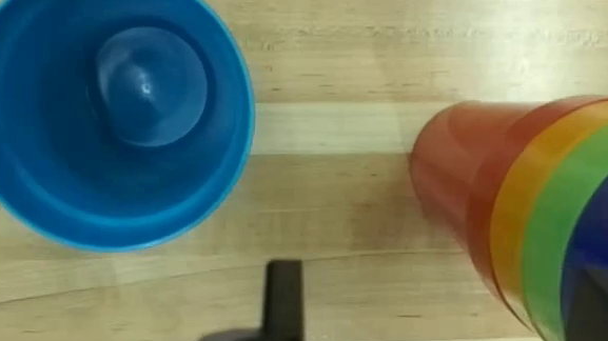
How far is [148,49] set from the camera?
1.239 feet

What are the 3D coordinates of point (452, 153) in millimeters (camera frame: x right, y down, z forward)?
(62, -7, 323)

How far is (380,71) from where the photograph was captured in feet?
1.299

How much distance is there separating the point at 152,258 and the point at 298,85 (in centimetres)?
11.7

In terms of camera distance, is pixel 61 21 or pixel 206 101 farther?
pixel 206 101

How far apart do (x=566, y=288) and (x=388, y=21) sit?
0.222 metres

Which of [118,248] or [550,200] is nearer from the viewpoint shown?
[550,200]

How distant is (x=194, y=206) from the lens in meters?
0.259

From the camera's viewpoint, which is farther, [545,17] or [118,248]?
[545,17]

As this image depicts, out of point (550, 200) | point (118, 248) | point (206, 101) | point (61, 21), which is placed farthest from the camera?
point (206, 101)

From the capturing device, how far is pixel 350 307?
0.415 meters

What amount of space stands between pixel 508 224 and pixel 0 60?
0.169m

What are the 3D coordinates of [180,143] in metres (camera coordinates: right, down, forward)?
(-0.060, -0.013, 0.379)

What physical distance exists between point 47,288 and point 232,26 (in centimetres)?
16.4

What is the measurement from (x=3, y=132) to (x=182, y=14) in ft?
0.257

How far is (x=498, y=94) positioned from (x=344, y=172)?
90 millimetres

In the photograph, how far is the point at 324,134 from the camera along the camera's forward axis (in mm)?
398

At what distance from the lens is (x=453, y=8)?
0.395m

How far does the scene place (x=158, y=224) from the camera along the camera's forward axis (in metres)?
0.261

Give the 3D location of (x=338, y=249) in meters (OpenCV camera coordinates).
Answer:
(0.018, 0.042, 0.409)

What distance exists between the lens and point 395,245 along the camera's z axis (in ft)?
1.350

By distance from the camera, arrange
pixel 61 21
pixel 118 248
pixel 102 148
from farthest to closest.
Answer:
pixel 102 148 → pixel 61 21 → pixel 118 248

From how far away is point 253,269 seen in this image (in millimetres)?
405
